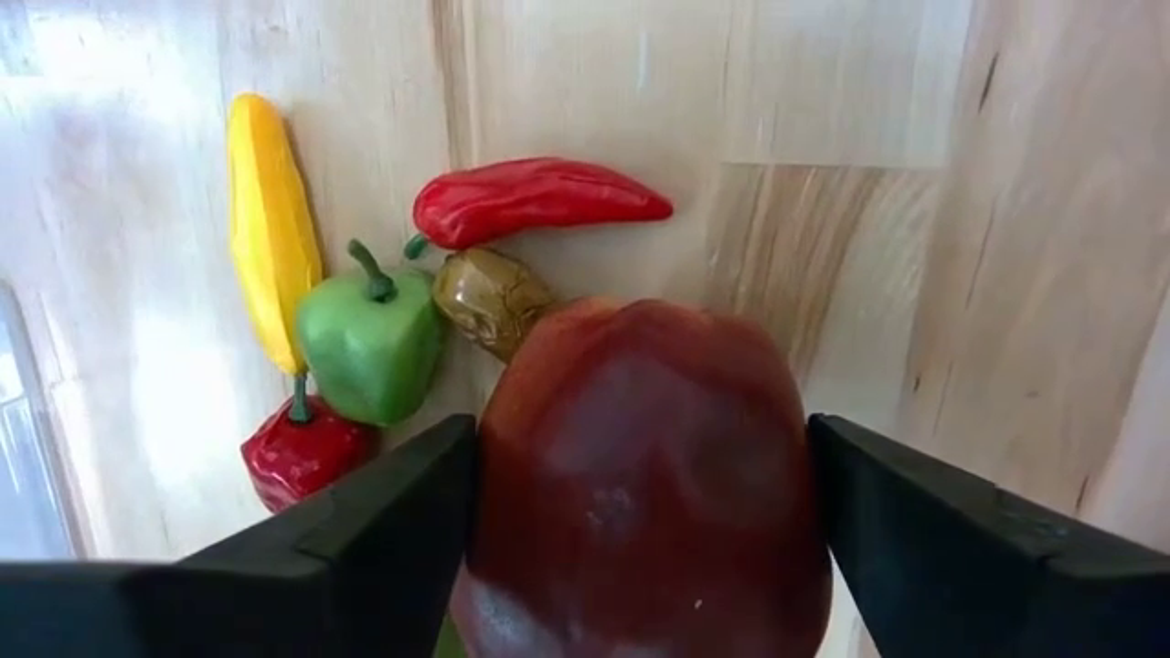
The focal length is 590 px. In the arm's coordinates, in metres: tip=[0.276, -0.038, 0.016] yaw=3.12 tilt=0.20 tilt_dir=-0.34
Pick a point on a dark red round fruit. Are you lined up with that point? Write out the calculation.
Dark red round fruit: pixel (638, 477)
Spot straight below the gripper: (645, 437)
Offset right in the image ~ 0.001 m
Offset up in the image ~ 0.004 m
Image right, in the arm's axes = (cos(yaw), sin(yaw)) = (cos(3.12), sin(3.12)) = (-1.000, 0.022)
Image up, in the arm's axes = (-sin(yaw), cos(yaw)) = (-0.022, -1.000)
Move = offset right * image right + offset up * image up = 0.001 * (-1.000, 0.022) + 0.004 * (-0.022, -1.000) = (-0.001, -0.004) m
Goal = tip + move = (0.276, -0.038) + (-0.001, -0.004) = (0.275, -0.042) m
Distance to move = sqrt((-0.001)**2 + (-0.004)**2) = 0.004 m
Lined up (within 0.02 m)? 0.004 < 0.02, so yes
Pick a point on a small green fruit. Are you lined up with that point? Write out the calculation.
Small green fruit: pixel (366, 348)
Spot straight below the gripper: (645, 437)
Offset right in the image ~ -0.057 m
Offset up in the image ~ 0.013 m
Image right, in the arm's axes = (cos(yaw), sin(yaw)) = (cos(3.12), sin(3.12)) = (-1.000, 0.022)
Image up, in the arm's axes = (-sin(yaw), cos(yaw)) = (-0.022, -1.000)
Move = offset right * image right + offset up * image up = -0.057 * (-1.000, 0.022) + 0.013 * (-0.022, -1.000) = (0.057, -0.014) m
Goal = tip + move = (0.276, -0.038) + (0.057, -0.014) = (0.333, -0.052) m
Distance to move = sqrt(0.057**2 + (-0.014)**2) = 0.059 m
Lined up (within 0.02 m)? 0.059 >= 0.02, so no
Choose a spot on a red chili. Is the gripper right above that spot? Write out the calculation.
Red chili: pixel (531, 198)
Spot straight below the gripper: (645, 437)
Offset right in the image ~ -0.026 m
Offset up in the image ~ 0.042 m
Image right, in the arm's axes = (cos(yaw), sin(yaw)) = (cos(3.12), sin(3.12)) = (-1.000, 0.022)
Image up, in the arm's axes = (-sin(yaw), cos(yaw)) = (-0.022, -1.000)
Move = offset right * image right + offset up * image up = -0.026 * (-1.000, 0.022) + 0.042 * (-0.022, -1.000) = (0.025, -0.043) m
Goal = tip + move = (0.276, -0.038) + (0.025, -0.043) = (0.301, -0.081) m
Distance to move = sqrt(0.025**2 + (-0.043)**2) = 0.050 m
Lined up (within 0.02 m)? 0.050 >= 0.02, so no
